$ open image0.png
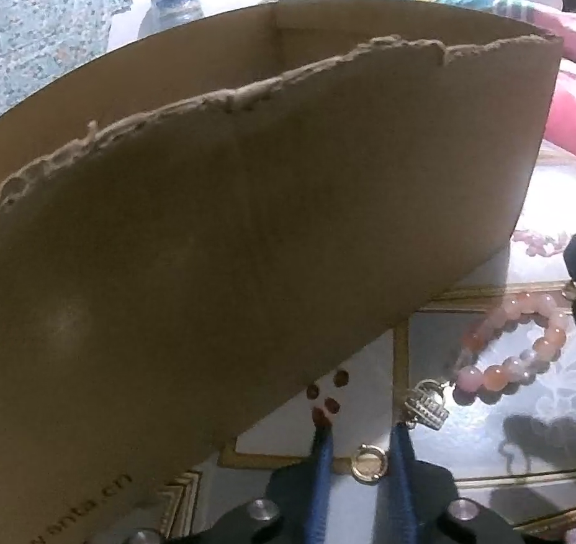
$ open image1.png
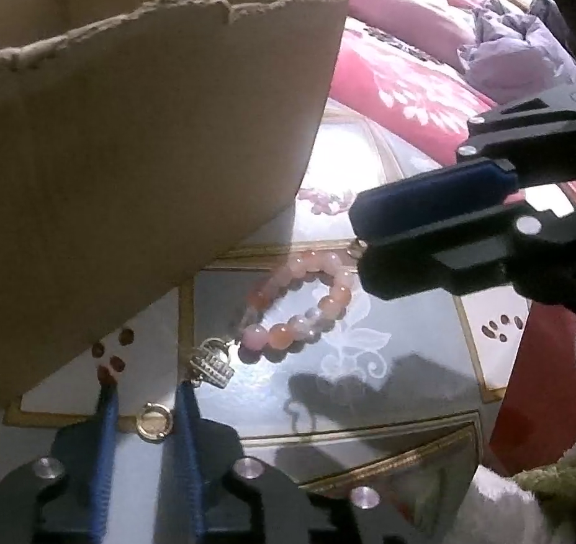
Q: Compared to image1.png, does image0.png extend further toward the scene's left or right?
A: left
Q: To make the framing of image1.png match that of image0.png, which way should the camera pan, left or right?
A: left
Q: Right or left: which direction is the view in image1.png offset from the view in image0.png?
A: right
